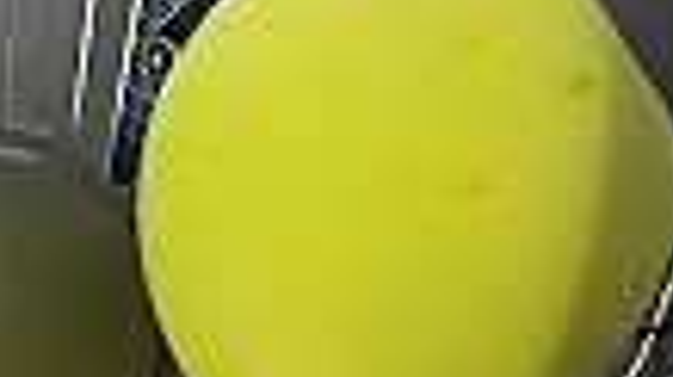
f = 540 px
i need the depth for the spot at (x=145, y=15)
107.4 cm.
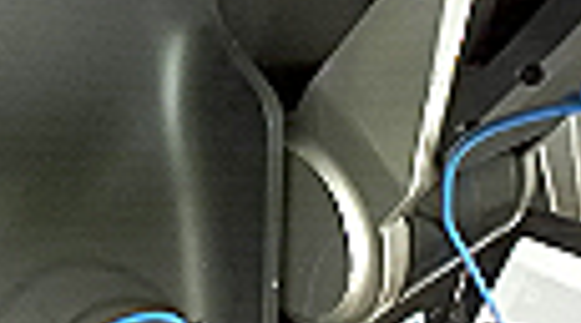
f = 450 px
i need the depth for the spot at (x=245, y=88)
21.7 cm.
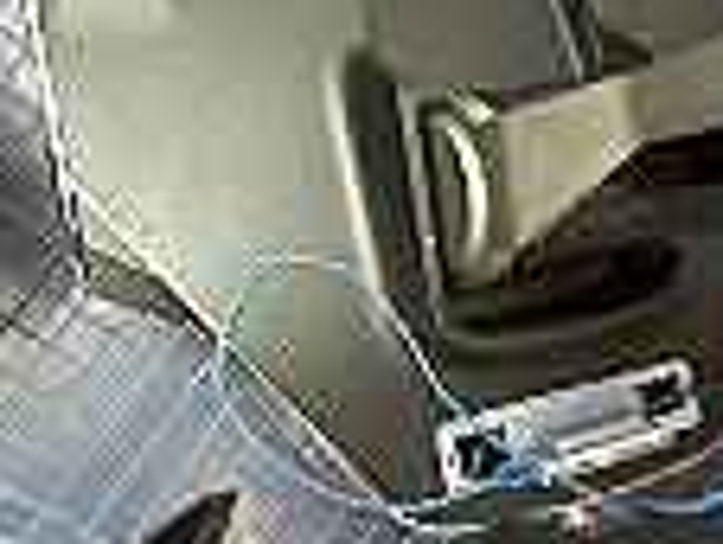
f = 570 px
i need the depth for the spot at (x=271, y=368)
38.1 cm.
